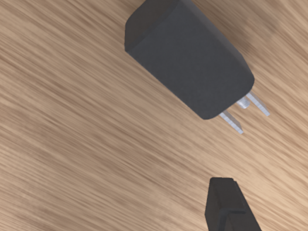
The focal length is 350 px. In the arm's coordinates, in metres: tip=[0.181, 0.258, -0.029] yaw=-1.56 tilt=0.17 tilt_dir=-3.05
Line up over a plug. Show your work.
Plug: pixel (190, 55)
Spot straight below the gripper: (105, 97)
Offset right in the picture ≈ 0.029 m
Offset up in the picture ≈ 0.038 m
Picture right, in the arm's axes = (cos(yaw), sin(yaw)) = (cos(-1.56), sin(-1.56)) = (0.011, -1.000)
Picture up, in the arm's axes = (-sin(yaw), cos(yaw)) = (1.000, 0.011)
Move = offset right × picture right + offset up × picture up = 0.029 × (0.011, -1.000) + 0.038 × (1.000, 0.011) = (0.038, -0.029) m
Goal = tip + move = (0.181, 0.258) + (0.038, -0.029) = (0.219, 0.229) m
Length of the move = √(0.038² + (-0.029)²) = 0.048 m
Already lined up (within 0.02 m)? 0.048 ≥ 0.02, so no
